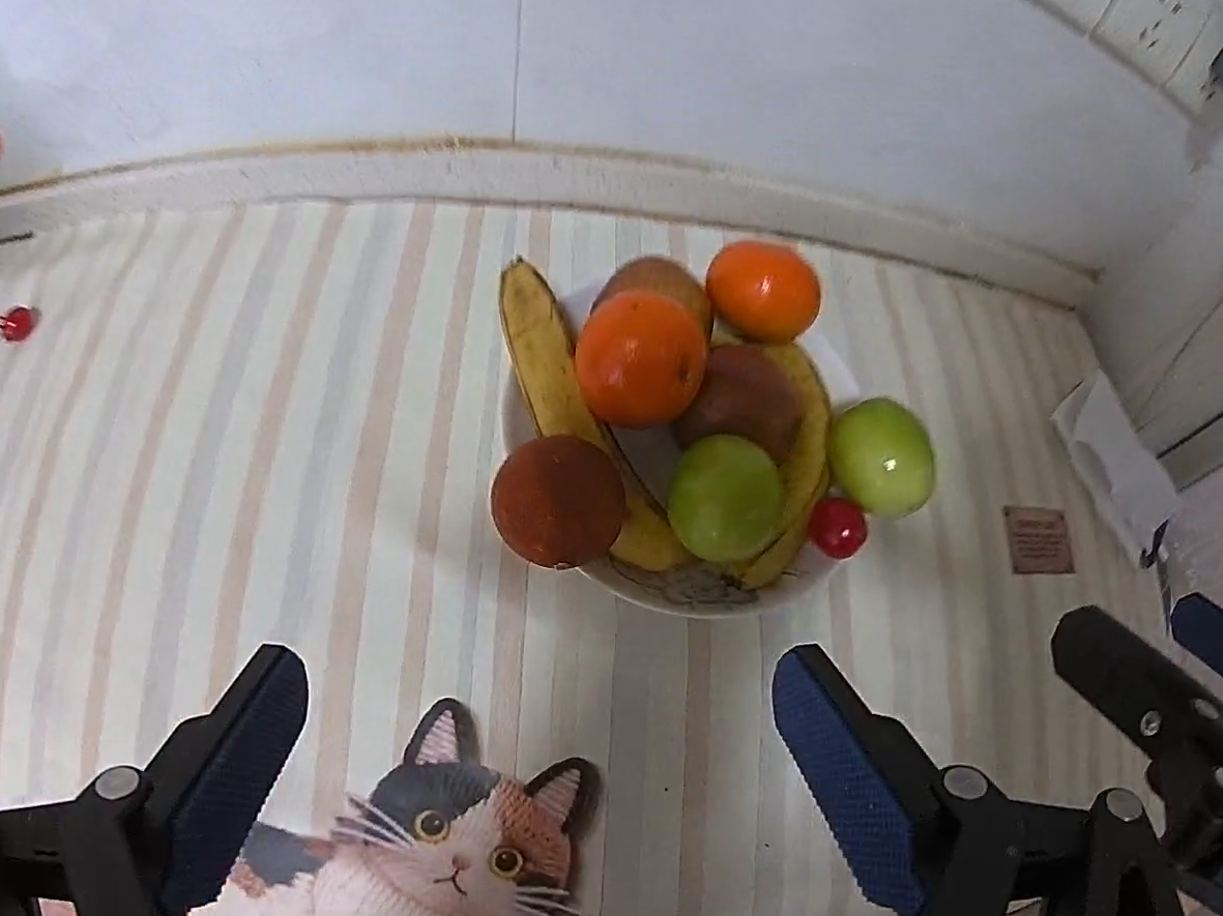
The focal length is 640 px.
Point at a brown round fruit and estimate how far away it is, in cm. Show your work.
Pixel: (556, 500)
Edge pixels: (491, 514), (623, 491)
Size in pixels = √((623 − 491)² + (514 − 491)²) = 134 px
True size ≈ 5.5 cm
Depth = focal length × true size ÷ size in pixels = 640 × 5.5 ÷ 134 = 26.3 cm
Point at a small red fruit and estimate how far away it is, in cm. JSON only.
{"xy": [836, 528], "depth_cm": 28.4}
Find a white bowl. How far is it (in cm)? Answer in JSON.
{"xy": [740, 598], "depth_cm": 28.9}
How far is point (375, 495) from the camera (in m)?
0.327
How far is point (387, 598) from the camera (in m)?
0.306
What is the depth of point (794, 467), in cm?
30.6
